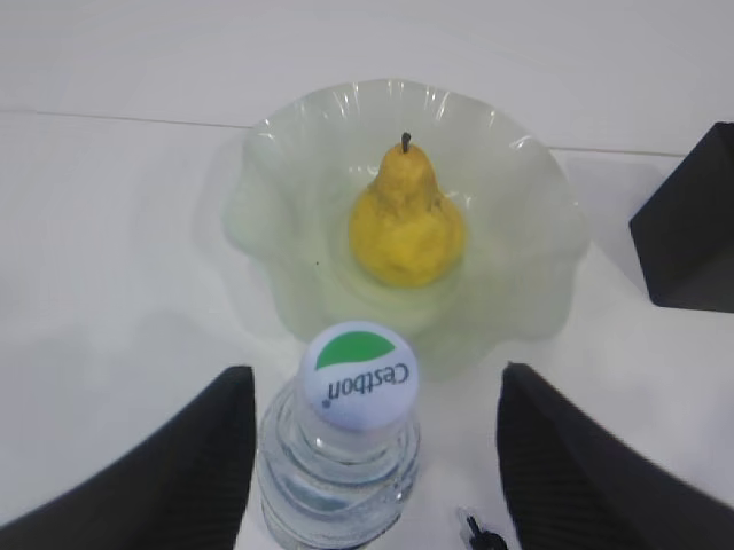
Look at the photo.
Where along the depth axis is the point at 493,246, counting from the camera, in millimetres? About 390 millimetres.
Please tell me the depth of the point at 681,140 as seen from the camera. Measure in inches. About 19.2 inches.
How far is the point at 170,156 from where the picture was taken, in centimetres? About 40.9 centimetres.
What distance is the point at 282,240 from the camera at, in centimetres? About 34.8 centimetres.
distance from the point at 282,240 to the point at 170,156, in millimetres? About 125 millimetres.
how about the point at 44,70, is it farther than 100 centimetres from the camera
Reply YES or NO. NO.
